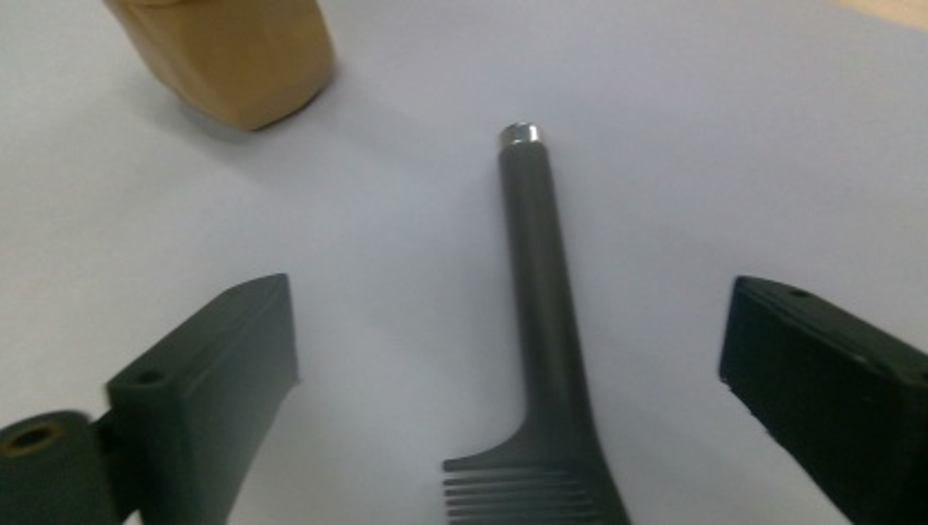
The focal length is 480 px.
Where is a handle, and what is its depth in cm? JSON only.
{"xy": [552, 359], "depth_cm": 15.0}
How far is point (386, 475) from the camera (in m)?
0.142
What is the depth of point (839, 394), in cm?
6.8
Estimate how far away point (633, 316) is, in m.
0.158
